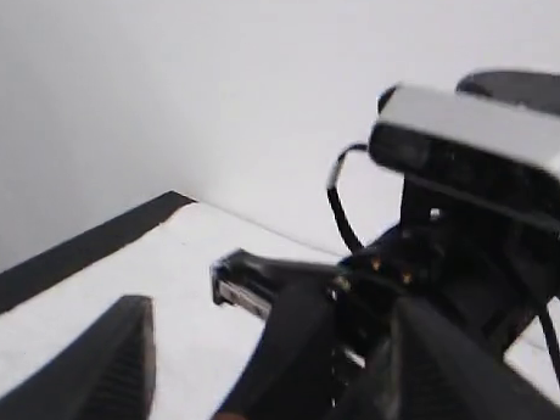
I'd like the distance from the camera to point (x=319, y=225).
89 centimetres.
I want to know how far point (x=264, y=190) is from the camera.
92 centimetres.
Does point (x=508, y=9) lie farther from the camera than point (x=183, y=42)? Answer yes or no.
No.
Guess how far point (x=503, y=343) is from the lens.
23 centimetres.
Point (x=406, y=73) — depth?
73 centimetres.
